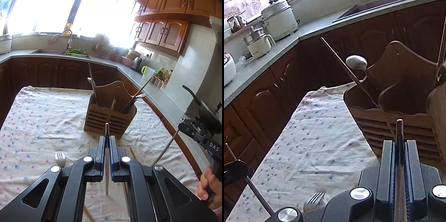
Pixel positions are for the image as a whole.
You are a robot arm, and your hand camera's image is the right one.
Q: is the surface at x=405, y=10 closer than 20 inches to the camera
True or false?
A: false
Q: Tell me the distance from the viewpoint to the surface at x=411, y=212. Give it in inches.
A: 2.9
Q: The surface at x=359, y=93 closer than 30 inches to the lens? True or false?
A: true
